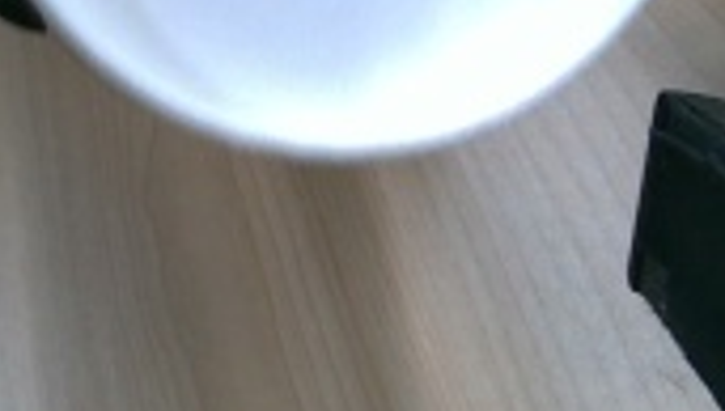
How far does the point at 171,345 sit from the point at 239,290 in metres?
0.02

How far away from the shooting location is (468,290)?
0.20m

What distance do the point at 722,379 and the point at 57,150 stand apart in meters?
0.17

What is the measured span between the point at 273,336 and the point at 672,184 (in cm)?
11.9

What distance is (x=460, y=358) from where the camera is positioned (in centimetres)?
19.6

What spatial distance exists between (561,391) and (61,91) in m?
0.14

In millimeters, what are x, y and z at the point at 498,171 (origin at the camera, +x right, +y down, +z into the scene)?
(29, -8, 212)

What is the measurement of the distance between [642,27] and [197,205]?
0.11 metres

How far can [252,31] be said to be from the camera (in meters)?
0.13

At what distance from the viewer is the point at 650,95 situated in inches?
8.58

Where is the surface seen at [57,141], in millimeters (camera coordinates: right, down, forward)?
(-77, -16, 223)

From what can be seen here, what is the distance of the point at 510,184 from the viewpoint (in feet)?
0.69

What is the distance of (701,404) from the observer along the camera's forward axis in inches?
7.47

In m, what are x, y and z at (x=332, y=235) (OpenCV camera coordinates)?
(-0.007, 0.006, 0.208)

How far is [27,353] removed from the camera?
7.90 inches

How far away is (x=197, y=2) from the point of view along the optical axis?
12.8 cm

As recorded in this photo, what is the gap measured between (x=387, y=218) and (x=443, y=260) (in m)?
0.01

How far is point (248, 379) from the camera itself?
196 millimetres
